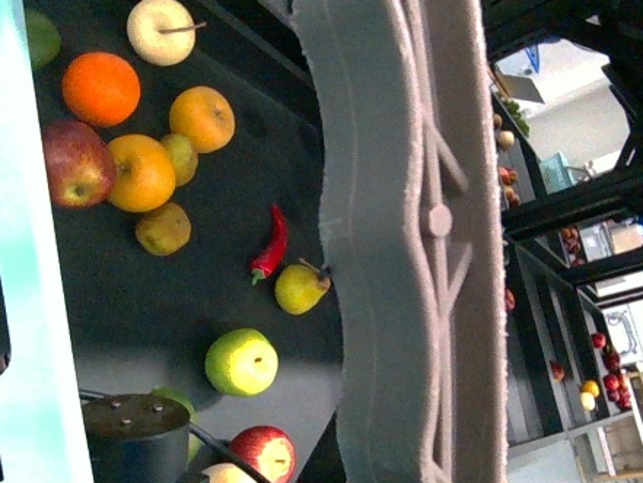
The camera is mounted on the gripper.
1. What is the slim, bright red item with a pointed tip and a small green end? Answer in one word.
Chili
2. How wide is the green apple seen at (242, 361) from the gripper's point of view, in metres?
About 0.079 m.
3. Which is nearer in depth, the red chili seen at (267, 264) or the green apple seen at (242, 361)?
The green apple.
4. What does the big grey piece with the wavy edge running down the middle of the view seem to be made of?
It seems to be made of molded plastic.
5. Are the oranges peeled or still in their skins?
Still in their skins
